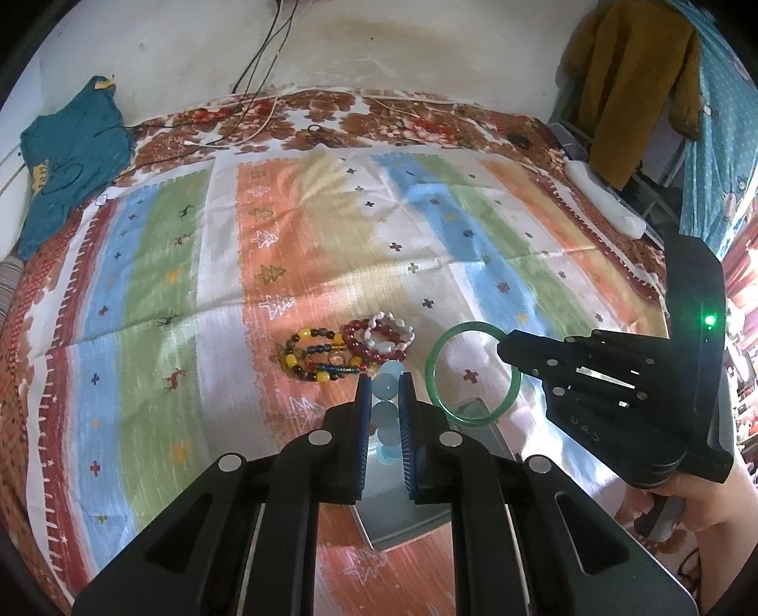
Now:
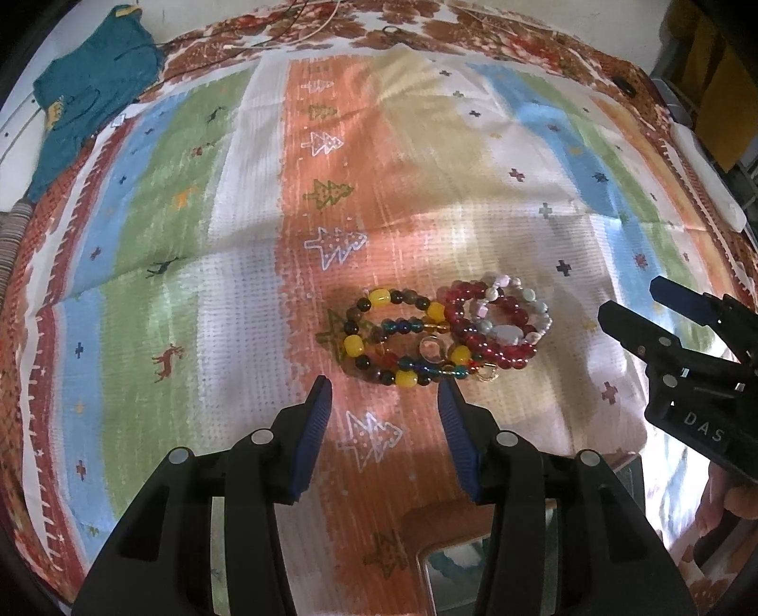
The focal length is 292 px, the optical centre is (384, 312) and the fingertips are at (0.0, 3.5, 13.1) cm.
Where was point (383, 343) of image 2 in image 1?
[308, 358]
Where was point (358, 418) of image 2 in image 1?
[297, 400]
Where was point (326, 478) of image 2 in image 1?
[280, 435]
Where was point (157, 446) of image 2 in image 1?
[168, 436]
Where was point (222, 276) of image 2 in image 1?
[210, 325]
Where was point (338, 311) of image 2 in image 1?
[281, 343]
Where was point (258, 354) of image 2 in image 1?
[235, 369]
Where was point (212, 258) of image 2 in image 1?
[202, 314]
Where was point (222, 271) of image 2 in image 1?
[210, 322]
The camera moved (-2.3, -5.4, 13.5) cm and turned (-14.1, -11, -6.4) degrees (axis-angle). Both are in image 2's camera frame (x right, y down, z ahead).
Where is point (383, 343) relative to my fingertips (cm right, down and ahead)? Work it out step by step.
In image 1: (308, 358)
Lens distortion: small
Without the rotation = (308, 358) rotated by (14.1, 11, 6.4) degrees = (366, 280)
Disparity in y = 280 − 343 = -63 px
Pixels from centre = 280 − 312 = -32 px
Depth = (focal length × move down − pixels from centre × move ahead) ÷ disparity = (292 × (-5.4) − (-32) × 13.5) ÷ (-63) = (-1576.8 − (-432)) ÷ (-63) = -1144.8 ÷ (-63) = 18.2 cm
Right of the camera = (x − centre x) × depth ÷ focal length = (383 − 384) × 18.2 ÷ 292 = -0.1 cm
Down from the camera = (y − centre y) × depth ÷ focal length = (343 − 312) × 18.2 ÷ 292 = 1.9 cm
Offset = (right, down, depth) − fingertips = (-0.1, 1.9, 18.2) − (0.0, 3.5, 13.1) = (-0.1, -1.6, 5.1) cm
Would the fingertips close on that exact spot? no
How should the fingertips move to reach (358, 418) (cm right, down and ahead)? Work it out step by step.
In image 1: (297, 400)
Lens distortion: small
Without the rotation = (297, 400) rotated by (14.1, 11, 6.4) degrees = (353, 317)
Disparity in y = 317 − 418 = -101 px
Pixels from centre = 317 − 312 = 5 px
Depth = (focal length × move down − pixels from centre × move ahead) ÷ disparity = (292 × (-5.4) − 5 × 13.5) ÷ (-101) = (-1576.8 − 67.5) ÷ (-101) = -1644.3 ÷ (-101) = 16.3 cm
Right of the camera ≈ -1.5 cm
Down from the camera ≈ 6.2 cm
Offset = (right, down, depth) − fingertips = (-1.5, 6.2, 16.3) − (0.0, 3.5, 13.1) = (-1.5, 2.7, 3.2) cm
Would the fingertips close on that exact spot? no
